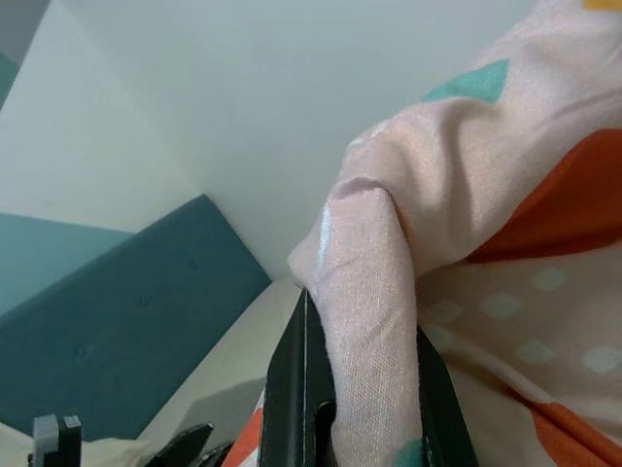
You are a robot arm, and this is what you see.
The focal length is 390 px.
The pillow near (364,281) sits 2.7 in from the camera.
Measured from the camera, the spot at pixel (384,170) is 3.1 in away.
For the spot at pixel (415,205) versus the spot at pixel (461,336), the deeper object is the spot at pixel (461,336).
